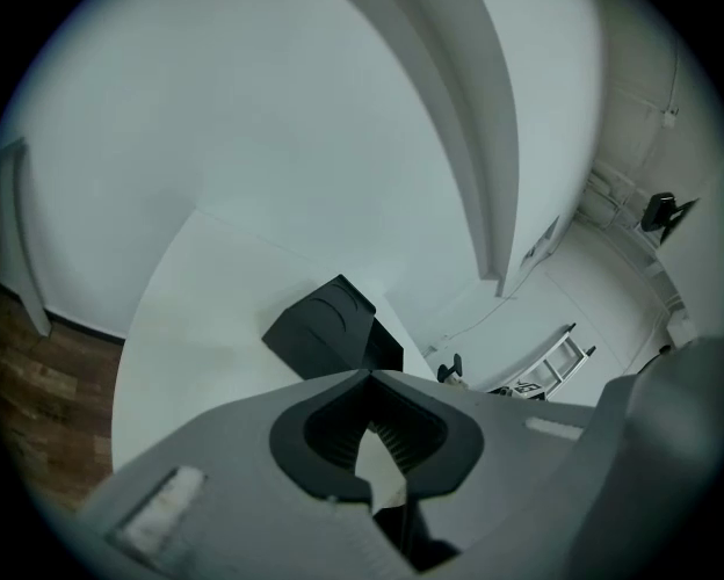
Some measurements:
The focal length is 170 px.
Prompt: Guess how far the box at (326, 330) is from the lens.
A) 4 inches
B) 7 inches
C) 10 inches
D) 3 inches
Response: C

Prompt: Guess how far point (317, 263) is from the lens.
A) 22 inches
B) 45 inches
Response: A

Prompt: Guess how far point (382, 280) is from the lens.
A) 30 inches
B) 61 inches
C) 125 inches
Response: A

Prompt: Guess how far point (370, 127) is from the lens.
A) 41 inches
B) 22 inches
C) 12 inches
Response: C

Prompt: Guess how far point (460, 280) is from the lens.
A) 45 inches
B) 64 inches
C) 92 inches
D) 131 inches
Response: A

